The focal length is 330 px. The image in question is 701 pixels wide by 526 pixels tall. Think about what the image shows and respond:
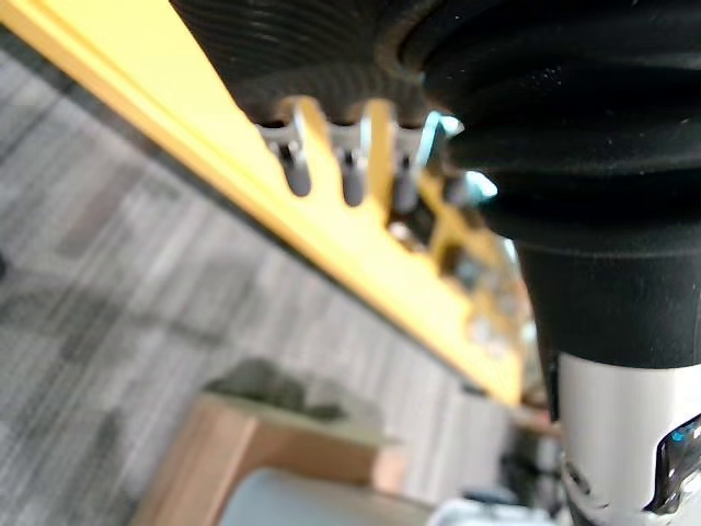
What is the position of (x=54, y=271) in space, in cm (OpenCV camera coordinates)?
(-40.1, -0.3, 43.1)

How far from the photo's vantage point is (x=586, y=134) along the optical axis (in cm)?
6.1

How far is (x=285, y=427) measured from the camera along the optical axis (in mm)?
478

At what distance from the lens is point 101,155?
47.0 cm

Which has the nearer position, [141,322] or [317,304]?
[141,322]

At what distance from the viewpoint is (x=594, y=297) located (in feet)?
0.31

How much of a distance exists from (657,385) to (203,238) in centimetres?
61.3

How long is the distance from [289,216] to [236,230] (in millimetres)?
213

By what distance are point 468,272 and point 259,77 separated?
809 mm

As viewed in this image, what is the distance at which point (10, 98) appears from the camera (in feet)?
1.30

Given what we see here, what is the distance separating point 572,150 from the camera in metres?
0.06

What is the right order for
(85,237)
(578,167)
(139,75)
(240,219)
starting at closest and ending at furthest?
(578,167)
(139,75)
(85,237)
(240,219)

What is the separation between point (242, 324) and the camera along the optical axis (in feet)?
2.10

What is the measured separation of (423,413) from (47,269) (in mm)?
1102

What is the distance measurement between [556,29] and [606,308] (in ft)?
0.24

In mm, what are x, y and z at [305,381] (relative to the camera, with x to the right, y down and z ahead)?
(-128, 250, 762)

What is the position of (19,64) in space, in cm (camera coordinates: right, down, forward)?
(-42.5, -26.0, 39.9)

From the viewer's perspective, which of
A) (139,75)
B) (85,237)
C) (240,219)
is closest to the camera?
(139,75)

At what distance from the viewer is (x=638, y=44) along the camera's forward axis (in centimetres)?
5.2

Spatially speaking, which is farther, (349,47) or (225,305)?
(225,305)

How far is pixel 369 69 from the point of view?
7.5 centimetres

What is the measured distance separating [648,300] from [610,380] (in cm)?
3.1

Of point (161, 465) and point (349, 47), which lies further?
point (161, 465)
